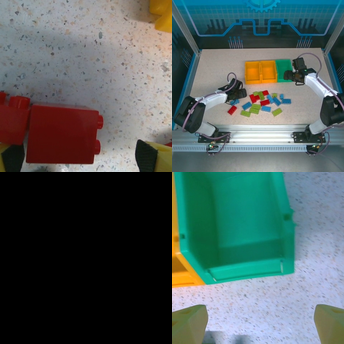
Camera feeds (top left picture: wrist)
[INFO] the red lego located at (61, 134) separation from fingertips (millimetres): 18
